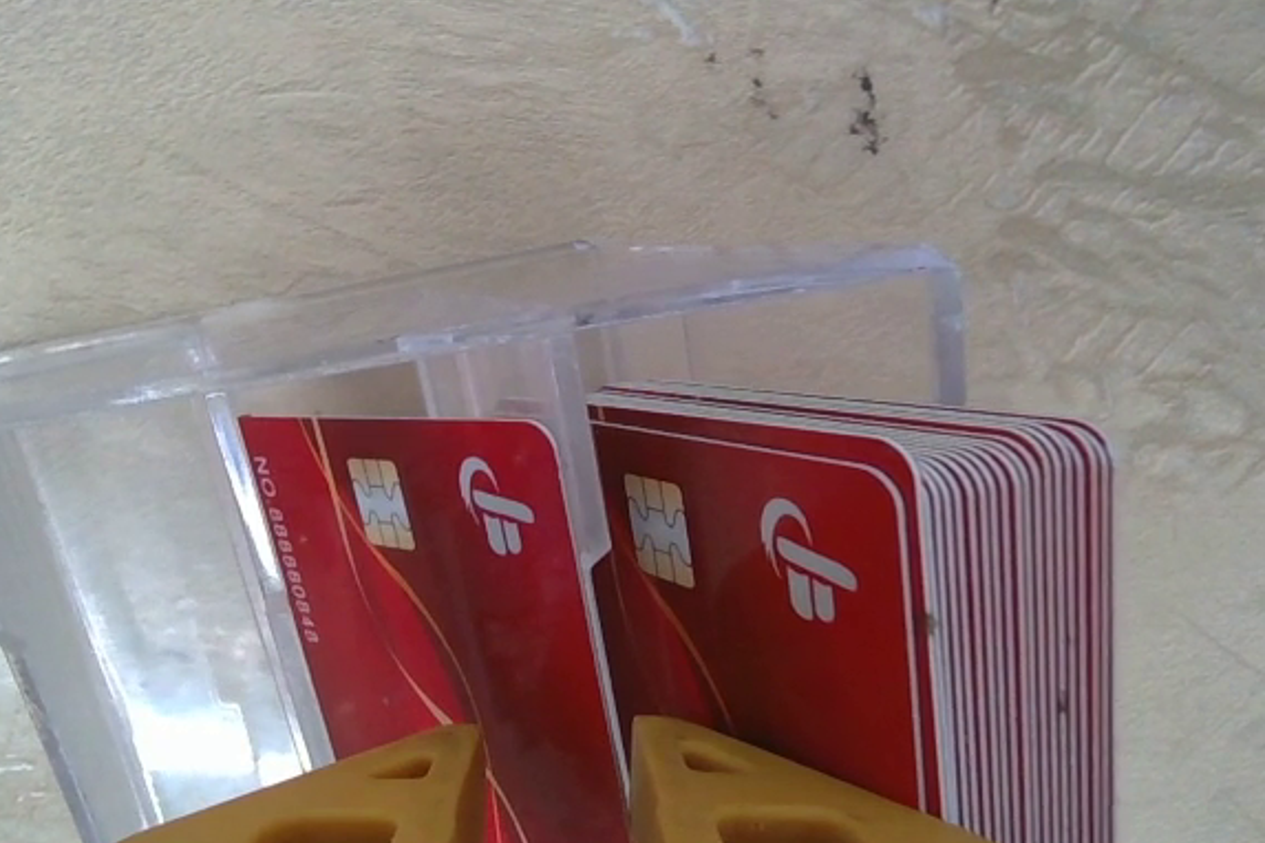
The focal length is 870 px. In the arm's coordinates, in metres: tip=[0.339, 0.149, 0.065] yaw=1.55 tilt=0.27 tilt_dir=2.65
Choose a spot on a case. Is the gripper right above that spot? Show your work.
Case: at (84, 479)
Going straight down, the gripper lands at: (559, 760)
Gap right in the image ≈ -0.067 m
Gap up in the image ≈ 0.019 m
Image right, in the arm's axes = (cos(yaw), sin(yaw)) = (cos(1.55), sin(1.55)) = (0.021, 1.000)
Image up, in the arm's axes = (-sin(yaw), cos(yaw)) = (-1.000, 0.021)
Move = gap right × image right + gap up × image up = -0.067 × (0.021, 1.000) + 0.019 × (-1.000, 0.021) = (-0.020, -0.067) m
Target = tip + move = (0.339, 0.149) + (-0.020, -0.067) = (0.319, 0.082) m
Length of the move = √((-0.020)² + (-0.067)²) = 0.070 m
Lined up (within 0.02 m)? 0.070 ≥ 0.02, so no
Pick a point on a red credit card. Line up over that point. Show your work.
Red credit card: at (422, 541)
Going straight down, the gripper lands at: (559, 760)
Gap right in the image ≈ -0.013 m
Gap up in the image ≈ 0.022 m
Image right, in the arm's axes = (cos(yaw), sin(yaw)) = (cos(1.55), sin(1.55)) = (0.021, 1.000)
Image up, in the arm's axes = (-sin(yaw), cos(yaw)) = (-1.000, 0.021)
Move = gap right × image right + gap up × image up = -0.013 × (0.021, 1.000) + 0.022 × (-1.000, 0.021) = (-0.022, -0.013) m
Target = tip + move = (0.339, 0.149) + (-0.022, -0.013) = (0.317, 0.136) m
Length of the move = √((-0.022)² + (-0.013)²) = 0.026 m
Lined up before the move (within 0.02 m)? 0.026 ≥ 0.02, so no
